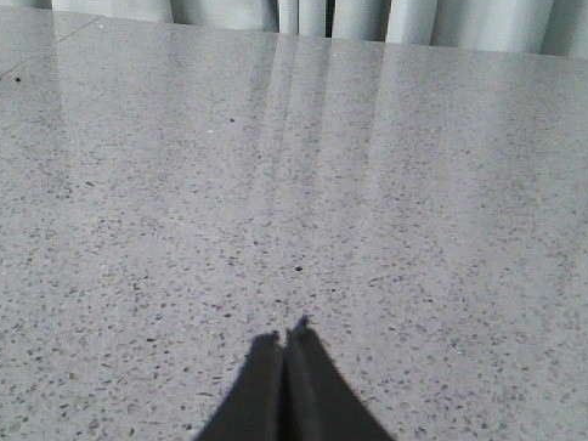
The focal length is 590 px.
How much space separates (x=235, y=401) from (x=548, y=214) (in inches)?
10.82

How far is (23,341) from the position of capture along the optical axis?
210 millimetres

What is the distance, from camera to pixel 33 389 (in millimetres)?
192

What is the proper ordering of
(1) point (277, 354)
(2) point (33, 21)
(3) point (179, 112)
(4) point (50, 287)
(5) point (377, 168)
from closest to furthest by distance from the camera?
(1) point (277, 354) → (4) point (50, 287) → (5) point (377, 168) → (3) point (179, 112) → (2) point (33, 21)

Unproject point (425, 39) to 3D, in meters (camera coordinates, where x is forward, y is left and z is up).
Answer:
(0.646, -0.143, 0.196)

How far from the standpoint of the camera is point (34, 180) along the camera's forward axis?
31.2 cm

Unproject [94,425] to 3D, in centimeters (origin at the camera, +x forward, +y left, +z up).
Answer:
(18.2, 6.1, -6.2)

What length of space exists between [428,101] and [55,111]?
0.275 metres

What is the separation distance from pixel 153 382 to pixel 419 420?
0.088 metres

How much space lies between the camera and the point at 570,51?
64.0 cm

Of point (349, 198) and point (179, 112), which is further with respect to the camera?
point (179, 112)

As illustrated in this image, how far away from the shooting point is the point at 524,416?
0.198 m

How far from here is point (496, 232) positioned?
0.981ft

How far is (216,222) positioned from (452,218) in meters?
0.121

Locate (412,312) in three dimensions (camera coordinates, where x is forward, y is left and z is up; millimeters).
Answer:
(239, -47, -37)

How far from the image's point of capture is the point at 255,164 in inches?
13.71

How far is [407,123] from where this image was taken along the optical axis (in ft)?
1.388

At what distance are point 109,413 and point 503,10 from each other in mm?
579

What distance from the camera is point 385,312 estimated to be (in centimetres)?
23.8

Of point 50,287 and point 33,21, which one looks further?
point 33,21

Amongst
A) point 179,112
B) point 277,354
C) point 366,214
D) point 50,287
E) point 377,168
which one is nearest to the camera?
point 277,354

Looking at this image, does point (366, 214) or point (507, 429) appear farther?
point (366, 214)

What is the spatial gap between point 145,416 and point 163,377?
0.016 m
